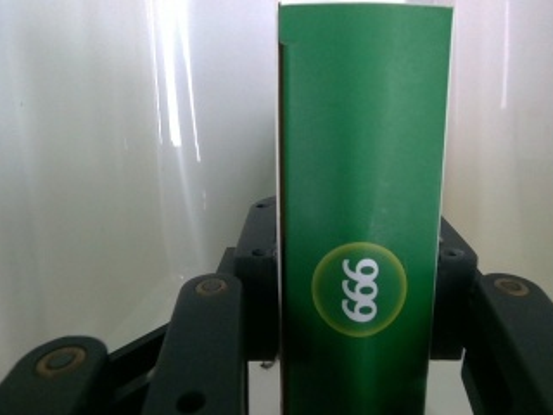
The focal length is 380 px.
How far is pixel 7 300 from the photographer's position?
211 millimetres

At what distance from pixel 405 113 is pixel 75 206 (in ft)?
0.63

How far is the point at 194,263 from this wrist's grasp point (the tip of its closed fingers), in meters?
0.12

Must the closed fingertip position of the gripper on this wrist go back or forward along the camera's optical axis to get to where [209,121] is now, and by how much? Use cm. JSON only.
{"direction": "forward", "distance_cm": 8.9}

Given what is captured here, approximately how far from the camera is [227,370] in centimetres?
5.4

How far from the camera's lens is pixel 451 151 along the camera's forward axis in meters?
0.19

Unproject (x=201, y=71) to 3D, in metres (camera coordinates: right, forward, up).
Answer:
(-0.038, 0.196, 0.070)

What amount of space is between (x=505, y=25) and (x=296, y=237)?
189mm

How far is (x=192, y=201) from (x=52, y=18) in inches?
4.34

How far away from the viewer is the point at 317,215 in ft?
0.22

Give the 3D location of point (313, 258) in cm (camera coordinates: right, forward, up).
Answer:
(0.7, 6.8, -0.9)

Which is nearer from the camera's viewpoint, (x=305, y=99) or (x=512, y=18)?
(x=305, y=99)

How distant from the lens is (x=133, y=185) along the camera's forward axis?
0.669 ft

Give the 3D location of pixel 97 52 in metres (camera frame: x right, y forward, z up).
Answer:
(-0.088, 0.193, 0.077)

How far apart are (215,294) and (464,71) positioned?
0.18 meters

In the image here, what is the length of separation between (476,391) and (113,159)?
190mm

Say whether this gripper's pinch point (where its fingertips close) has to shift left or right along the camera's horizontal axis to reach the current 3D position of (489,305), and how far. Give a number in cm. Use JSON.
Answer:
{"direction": "right", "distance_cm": 2.1}

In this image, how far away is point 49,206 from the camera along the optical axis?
0.21m

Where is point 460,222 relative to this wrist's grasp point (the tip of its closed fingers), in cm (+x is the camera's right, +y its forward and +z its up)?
(8.1, 8.4, -0.2)

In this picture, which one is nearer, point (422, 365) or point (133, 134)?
point (422, 365)

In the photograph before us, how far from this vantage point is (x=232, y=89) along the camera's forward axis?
0.20 meters

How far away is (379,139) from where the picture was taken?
0.203ft

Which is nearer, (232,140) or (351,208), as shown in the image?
(351,208)

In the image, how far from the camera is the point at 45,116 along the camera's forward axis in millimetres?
198
